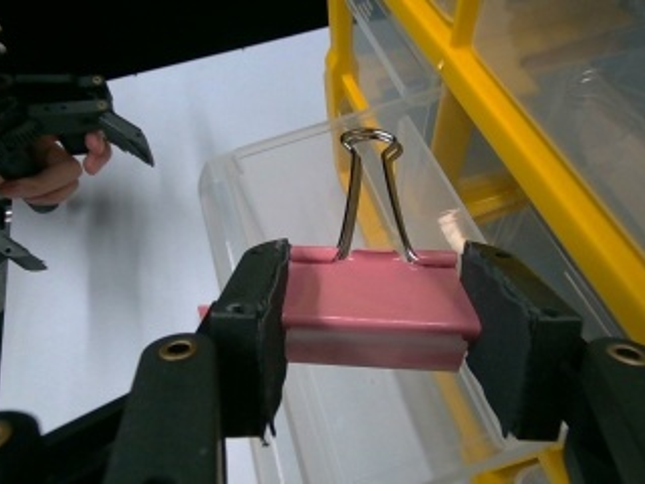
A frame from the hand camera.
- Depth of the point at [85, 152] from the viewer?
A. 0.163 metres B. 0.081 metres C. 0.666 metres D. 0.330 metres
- D
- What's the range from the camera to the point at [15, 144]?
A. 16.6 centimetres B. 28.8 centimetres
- B
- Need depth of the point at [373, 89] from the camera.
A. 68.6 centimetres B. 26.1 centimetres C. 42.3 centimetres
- B
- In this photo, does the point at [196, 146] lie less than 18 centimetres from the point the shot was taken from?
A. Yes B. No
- B
